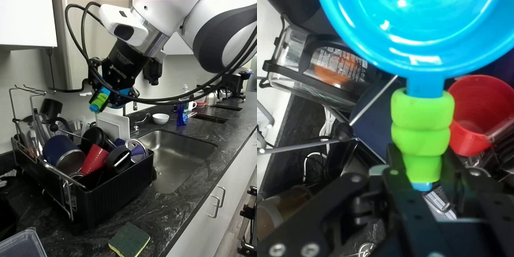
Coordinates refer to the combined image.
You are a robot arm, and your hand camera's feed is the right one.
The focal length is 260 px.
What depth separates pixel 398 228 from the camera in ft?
0.287

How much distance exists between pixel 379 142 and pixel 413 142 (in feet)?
0.602

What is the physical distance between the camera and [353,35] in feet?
0.440

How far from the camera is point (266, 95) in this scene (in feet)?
1.841

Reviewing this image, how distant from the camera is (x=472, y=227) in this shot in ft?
0.308

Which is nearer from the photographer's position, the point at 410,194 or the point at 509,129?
the point at 410,194

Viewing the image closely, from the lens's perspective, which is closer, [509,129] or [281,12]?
[509,129]

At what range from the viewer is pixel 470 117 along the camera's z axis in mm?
346

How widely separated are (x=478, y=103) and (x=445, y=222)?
0.253m

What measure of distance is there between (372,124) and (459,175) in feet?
0.666

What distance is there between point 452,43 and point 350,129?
175 mm

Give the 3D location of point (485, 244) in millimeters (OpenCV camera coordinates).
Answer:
(32, 38, 87)

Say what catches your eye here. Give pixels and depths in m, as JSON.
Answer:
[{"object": "green handle", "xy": [423, 132], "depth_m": 0.151}]

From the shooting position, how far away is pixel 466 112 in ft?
1.130

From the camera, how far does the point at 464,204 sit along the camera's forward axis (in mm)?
130

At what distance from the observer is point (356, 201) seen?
112 millimetres

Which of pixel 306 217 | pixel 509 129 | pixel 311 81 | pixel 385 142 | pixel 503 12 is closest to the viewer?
pixel 306 217

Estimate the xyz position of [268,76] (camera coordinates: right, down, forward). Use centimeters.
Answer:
(-17.5, -7.8, 38.3)
